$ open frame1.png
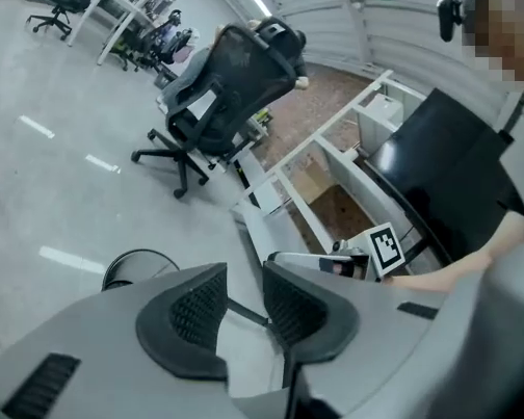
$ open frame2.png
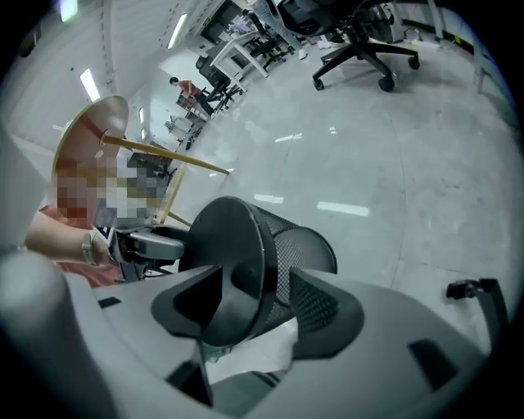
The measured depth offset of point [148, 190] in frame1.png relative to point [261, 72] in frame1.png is 17.2cm.
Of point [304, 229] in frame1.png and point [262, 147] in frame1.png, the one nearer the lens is point [304, 229] in frame1.png.
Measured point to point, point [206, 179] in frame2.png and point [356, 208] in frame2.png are 115.3cm apart.
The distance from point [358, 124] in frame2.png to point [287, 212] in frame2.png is 41.3cm.
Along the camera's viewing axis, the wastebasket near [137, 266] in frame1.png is 52.1cm out.
